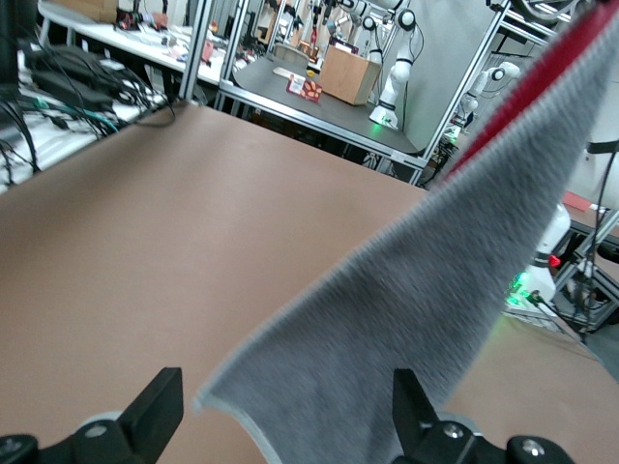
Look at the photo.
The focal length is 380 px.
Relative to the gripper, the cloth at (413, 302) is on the right.
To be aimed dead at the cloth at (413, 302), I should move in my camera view up.
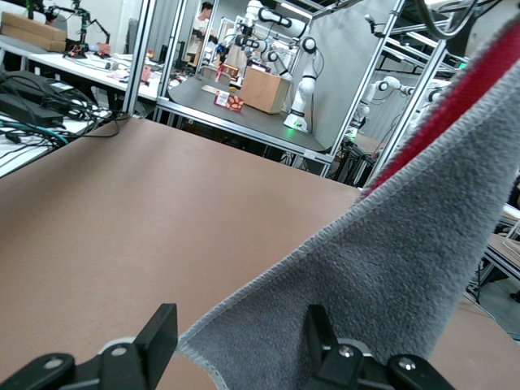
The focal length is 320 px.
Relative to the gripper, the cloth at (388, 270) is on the right.
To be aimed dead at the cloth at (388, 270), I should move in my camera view up.
